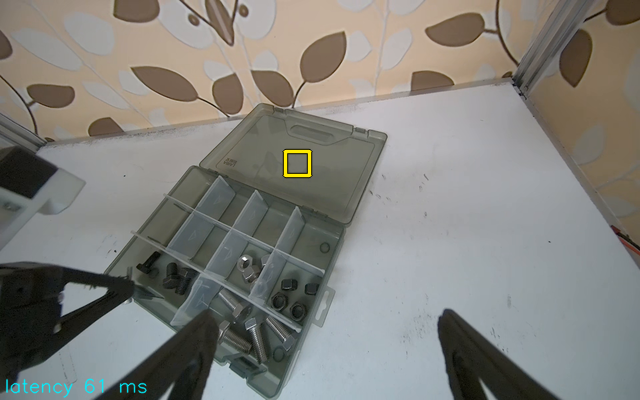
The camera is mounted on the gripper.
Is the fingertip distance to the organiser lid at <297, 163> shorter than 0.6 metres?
Yes.
